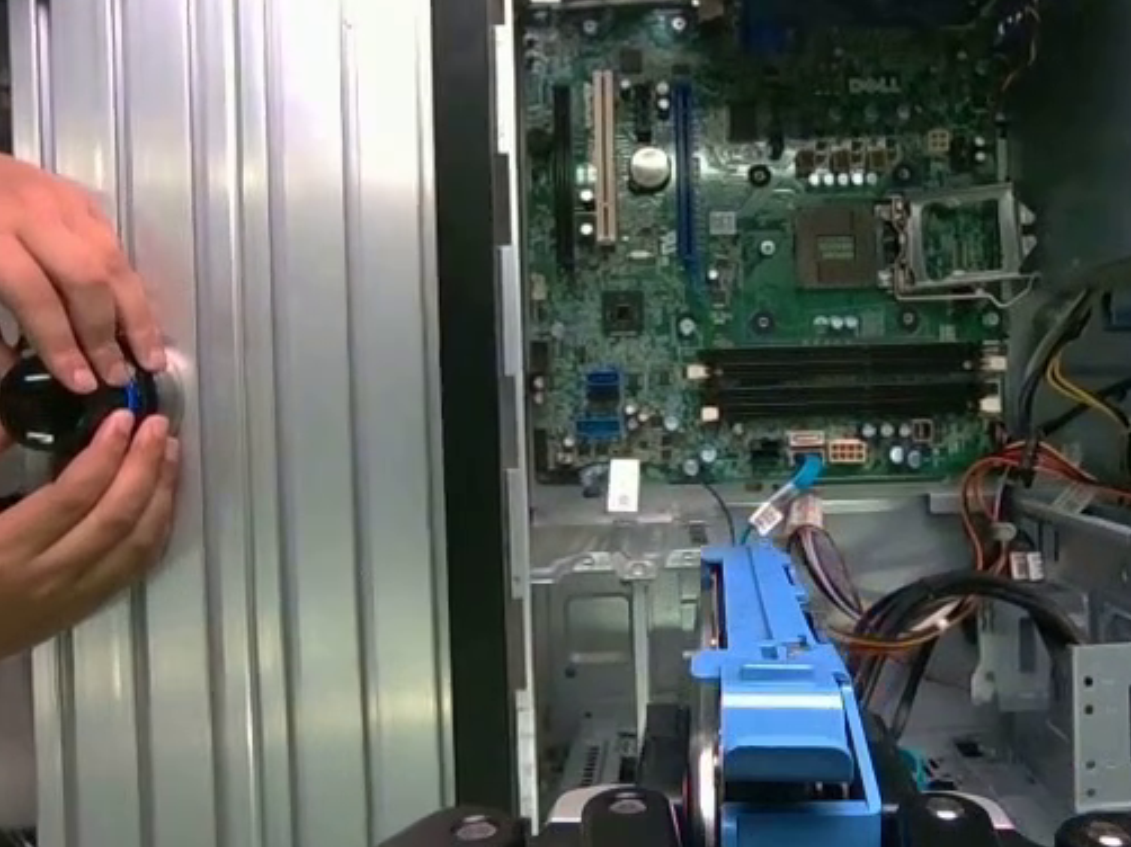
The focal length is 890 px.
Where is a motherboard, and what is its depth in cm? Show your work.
Pixel: (773, 239)
Opposite edges: (773, 52), (773, 478)
Size in the image = 478 − 52 = 426 px
True size ≈ 21.9 cm
Depth = focal length × true size ÷ size in the image = 890 × 21.9 ÷ 426 = 45.8 cm
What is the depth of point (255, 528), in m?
0.469
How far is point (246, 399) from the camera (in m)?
0.470
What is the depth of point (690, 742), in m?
0.131
